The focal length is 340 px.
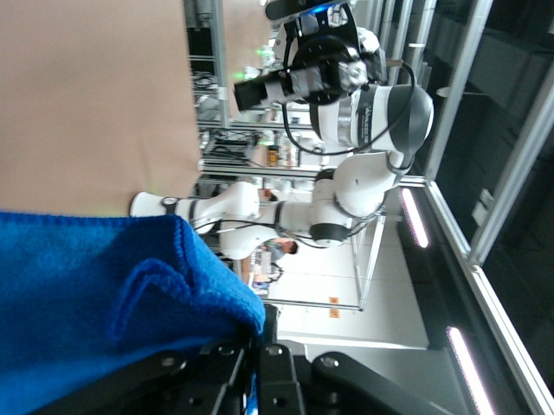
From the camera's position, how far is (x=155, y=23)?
112.5 cm

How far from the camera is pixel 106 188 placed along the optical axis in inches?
35.62

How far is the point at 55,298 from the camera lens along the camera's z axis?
0.460 ft

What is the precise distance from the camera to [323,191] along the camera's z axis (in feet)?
2.623

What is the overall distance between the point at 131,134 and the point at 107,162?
15.1 cm

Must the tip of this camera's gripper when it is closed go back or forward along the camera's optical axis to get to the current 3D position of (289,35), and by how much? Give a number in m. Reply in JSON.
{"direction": "forward", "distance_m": 0.217}

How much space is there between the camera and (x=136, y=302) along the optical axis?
133 millimetres

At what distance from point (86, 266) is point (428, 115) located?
1.568ft

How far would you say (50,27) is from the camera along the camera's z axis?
0.681 m

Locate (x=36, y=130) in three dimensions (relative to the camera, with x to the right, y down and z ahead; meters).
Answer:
(-0.484, -0.162, 0.662)

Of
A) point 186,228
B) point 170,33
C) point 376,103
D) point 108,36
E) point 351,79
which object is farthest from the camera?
point 170,33

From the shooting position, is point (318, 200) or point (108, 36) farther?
point (108, 36)

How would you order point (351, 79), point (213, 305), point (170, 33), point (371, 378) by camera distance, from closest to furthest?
point (371, 378) < point (213, 305) < point (351, 79) < point (170, 33)

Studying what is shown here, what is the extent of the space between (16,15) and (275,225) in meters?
0.690

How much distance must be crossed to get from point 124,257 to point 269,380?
8.5 centimetres

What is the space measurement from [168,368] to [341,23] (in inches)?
15.08

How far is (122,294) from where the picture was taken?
0.135 m

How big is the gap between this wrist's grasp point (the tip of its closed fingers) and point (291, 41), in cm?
33.8

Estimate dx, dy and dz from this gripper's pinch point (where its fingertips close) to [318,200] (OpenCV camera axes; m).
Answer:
(0.103, -0.089, 0.644)

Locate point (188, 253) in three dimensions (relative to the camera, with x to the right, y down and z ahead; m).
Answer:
(-0.037, 0.017, 0.134)

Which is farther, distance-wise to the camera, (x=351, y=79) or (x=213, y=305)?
(x=351, y=79)

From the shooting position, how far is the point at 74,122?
2.506ft

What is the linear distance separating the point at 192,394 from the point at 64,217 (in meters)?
0.107

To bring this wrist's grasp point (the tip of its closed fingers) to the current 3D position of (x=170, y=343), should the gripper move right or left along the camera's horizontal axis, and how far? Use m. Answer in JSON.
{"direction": "left", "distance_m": 0.034}

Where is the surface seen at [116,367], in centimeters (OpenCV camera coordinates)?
(-6.8, 6.5, 13.8)

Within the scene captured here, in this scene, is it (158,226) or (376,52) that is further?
(376,52)

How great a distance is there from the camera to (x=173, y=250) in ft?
0.453
